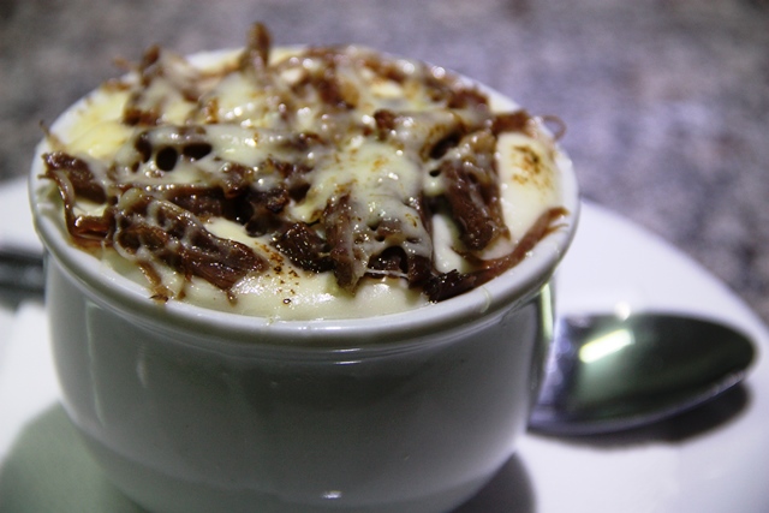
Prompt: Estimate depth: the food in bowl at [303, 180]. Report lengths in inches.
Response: Roughly 8.3 in.

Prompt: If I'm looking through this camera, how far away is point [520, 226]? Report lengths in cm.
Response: Looks like 21.2 cm.

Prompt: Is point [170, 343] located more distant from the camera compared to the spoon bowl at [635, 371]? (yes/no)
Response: no

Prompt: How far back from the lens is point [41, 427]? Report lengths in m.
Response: Roughly 0.242 m.

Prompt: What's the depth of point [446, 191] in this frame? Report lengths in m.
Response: About 0.209 m.

